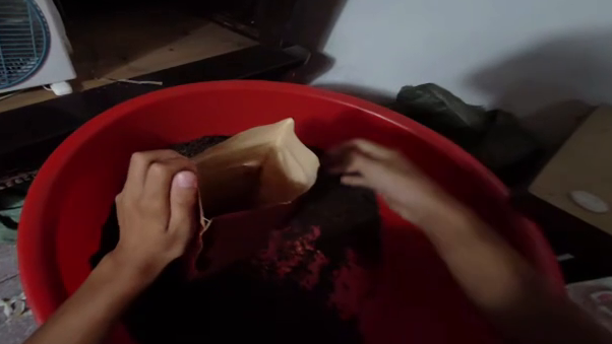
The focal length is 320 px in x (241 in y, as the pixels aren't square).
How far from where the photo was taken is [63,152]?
0.35 metres

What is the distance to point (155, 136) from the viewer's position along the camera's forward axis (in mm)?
495

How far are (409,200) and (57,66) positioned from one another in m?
0.67

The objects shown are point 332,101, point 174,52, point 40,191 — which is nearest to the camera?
point 40,191

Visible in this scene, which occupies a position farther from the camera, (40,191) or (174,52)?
(174,52)

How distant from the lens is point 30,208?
0.30 m

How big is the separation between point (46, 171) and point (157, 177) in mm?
247

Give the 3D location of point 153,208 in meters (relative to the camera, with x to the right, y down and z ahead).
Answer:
(-0.107, 0.036, 0.217)

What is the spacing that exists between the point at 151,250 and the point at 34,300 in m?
0.15

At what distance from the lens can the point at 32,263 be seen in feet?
0.87

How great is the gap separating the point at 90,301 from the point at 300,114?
1.695ft

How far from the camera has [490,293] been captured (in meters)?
0.34

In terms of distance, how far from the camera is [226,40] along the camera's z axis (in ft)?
2.85

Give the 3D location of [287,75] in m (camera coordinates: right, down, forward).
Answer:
(-0.053, -0.383, 0.998)

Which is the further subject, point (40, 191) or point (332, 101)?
point (332, 101)

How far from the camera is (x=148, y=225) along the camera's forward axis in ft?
0.72

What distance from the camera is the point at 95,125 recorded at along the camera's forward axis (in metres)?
0.41

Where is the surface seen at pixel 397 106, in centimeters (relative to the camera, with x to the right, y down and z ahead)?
(28.1, -29.0, 123.0)

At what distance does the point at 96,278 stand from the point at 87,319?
0.04 metres

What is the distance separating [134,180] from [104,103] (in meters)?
0.54

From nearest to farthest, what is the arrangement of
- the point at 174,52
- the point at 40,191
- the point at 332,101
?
1. the point at 40,191
2. the point at 332,101
3. the point at 174,52

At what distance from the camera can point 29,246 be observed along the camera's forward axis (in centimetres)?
27.2
